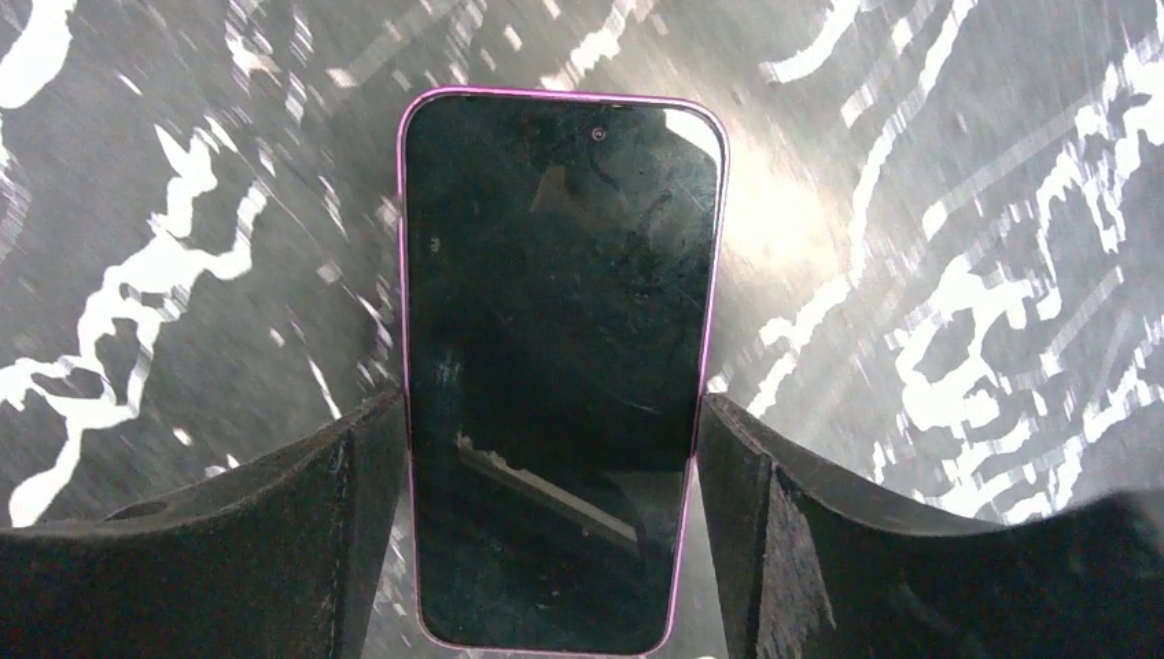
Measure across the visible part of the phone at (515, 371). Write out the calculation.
Real size: about 7.1 cm
Endpoints: (403, 365), (705, 382)
Size in pixels = sqrt((705 - 403)^2 + (382 - 365)^2) = 302 px
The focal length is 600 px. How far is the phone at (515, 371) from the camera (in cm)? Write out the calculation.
Distance from the camera = focal length * real size / size in pixels = 600 * 7.1 / 302 = 14.1 cm
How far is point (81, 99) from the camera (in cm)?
13.0
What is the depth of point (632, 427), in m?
0.142
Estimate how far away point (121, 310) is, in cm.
14.4
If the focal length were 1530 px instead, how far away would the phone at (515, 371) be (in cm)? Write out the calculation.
Distance from the camera = focal length * real size / size in pixels = 1530 * 7.1 / 302 = 36.0 cm
